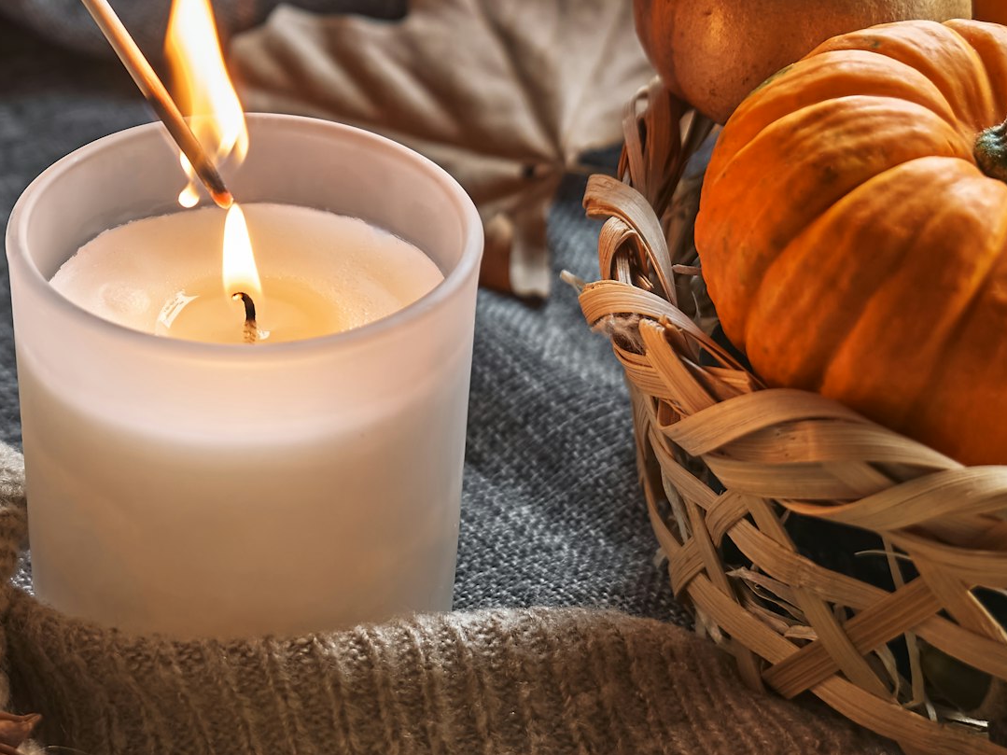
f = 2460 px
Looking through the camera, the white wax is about 434 mm away.
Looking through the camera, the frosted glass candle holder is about 392 mm away.
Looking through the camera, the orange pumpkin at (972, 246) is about 386 mm away.
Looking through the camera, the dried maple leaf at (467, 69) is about 607 mm away.
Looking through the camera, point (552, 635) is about 424 mm away.
